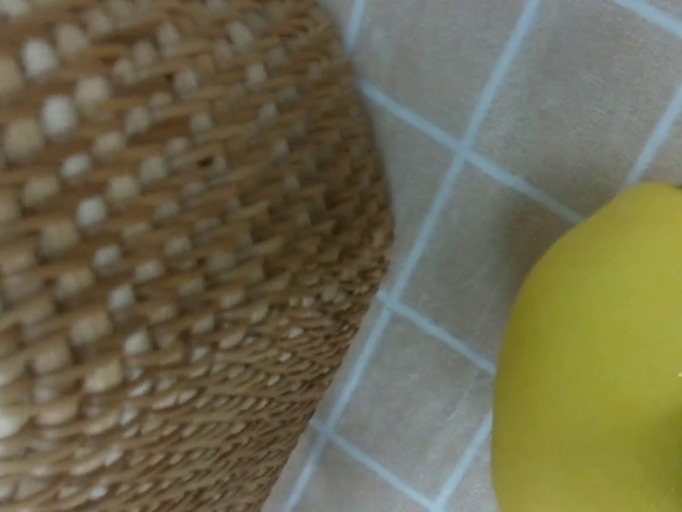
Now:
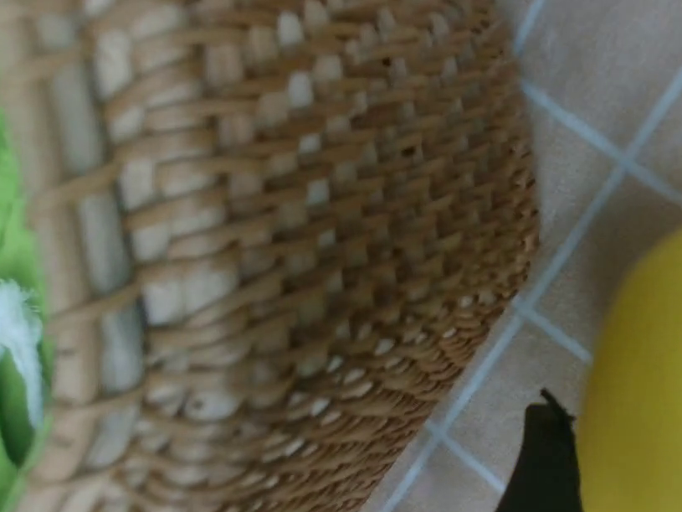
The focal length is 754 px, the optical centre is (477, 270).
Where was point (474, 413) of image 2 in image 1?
[356, 408]
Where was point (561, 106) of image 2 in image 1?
[397, 103]
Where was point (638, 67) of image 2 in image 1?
[461, 59]
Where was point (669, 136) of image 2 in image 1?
[498, 123]
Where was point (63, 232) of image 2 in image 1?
out of view
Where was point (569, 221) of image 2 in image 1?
[419, 214]
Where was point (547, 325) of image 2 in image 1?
[412, 316]
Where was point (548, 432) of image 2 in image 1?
on the gripper
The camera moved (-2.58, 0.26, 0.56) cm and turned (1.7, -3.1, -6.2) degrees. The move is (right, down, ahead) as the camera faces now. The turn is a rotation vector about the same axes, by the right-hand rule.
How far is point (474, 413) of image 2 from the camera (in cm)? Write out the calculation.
Same point in image 1: (356, 408)
Lens distortion: small
With the camera's turn undone = (356, 408) rotated by (-1.7, 3.1, 6.2) degrees = (382, 418)
Shift in x = 382 - 474 = -92 px
Pixels from centre = 382 - 477 = -95 px
Depth = (focal length * move right - pixels from centre * move ahead) / shift = (754 * (-2.58) - (-95) * 0.56) / (-92) = (-1945.32 - (-53.2)) / (-92) = -1892.12 / (-92) = 20.6 cm
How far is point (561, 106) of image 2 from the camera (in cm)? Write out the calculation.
Same point in image 1: (397, 103)
Lens distortion: small
With the camera's turn undone = (397, 103) rotated by (-1.7, 3.1, 6.2) degrees = (455, 121)
Shift in x = 455 - 561 = -106 px
Pixels from centre = 455 - 477 = -22 px
Depth = (focal length * move right - pixels from centre * move ahead) / shift = (754 * (-2.58) - (-22) * 0.56) / (-106) = (-1945.32 - (-12.32)) / (-106) = -1933 / (-106) = 18.2 cm
